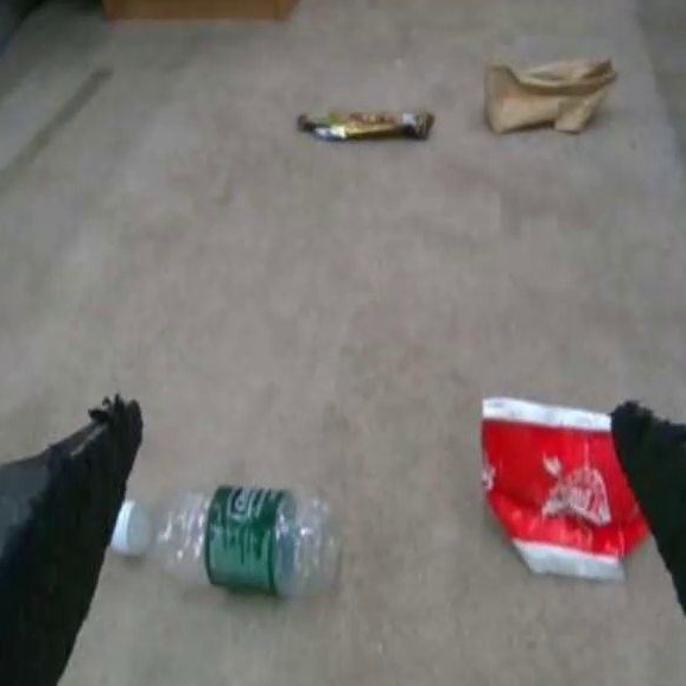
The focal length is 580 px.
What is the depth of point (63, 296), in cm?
68.7
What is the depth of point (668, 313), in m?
0.60
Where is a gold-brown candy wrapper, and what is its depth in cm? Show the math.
Location: (367, 125)
Endpoints: (298, 127), (432, 125)
Size in the image = sqrt((432 - 298)**2 + (127 - 125)**2) = 134 px
Actual size ~ 20.2 cm
Depth = focal length * actual size / size in the image = 580 * 20.2 / 134 = 87.4 cm
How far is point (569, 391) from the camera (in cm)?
55.3
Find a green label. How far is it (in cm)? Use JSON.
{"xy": [228, 542], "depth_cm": 41.4}
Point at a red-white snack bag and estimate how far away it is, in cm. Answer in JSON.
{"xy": [563, 486], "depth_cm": 42.4}
